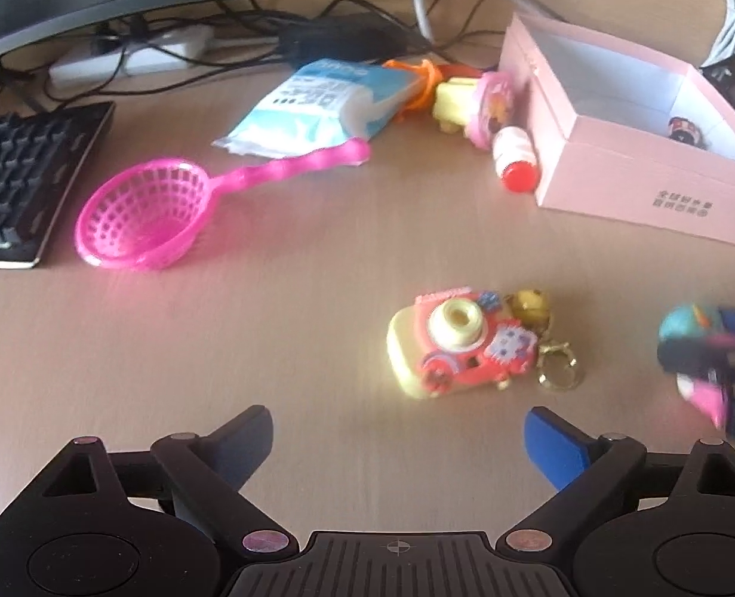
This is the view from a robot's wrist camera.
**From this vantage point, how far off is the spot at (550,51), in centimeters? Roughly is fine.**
33 cm

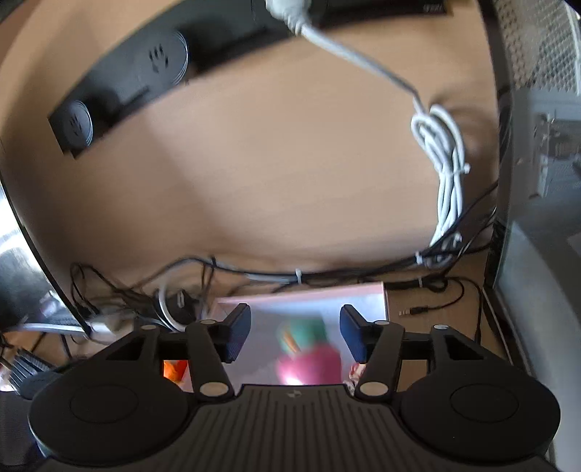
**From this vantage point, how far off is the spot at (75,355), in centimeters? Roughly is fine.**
40 cm

